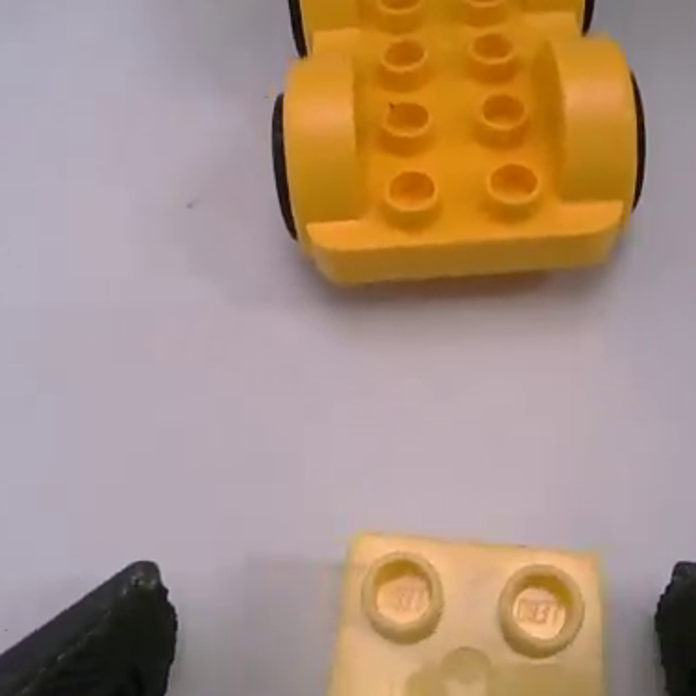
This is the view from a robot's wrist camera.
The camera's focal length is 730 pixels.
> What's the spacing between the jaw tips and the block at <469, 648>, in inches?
0.5
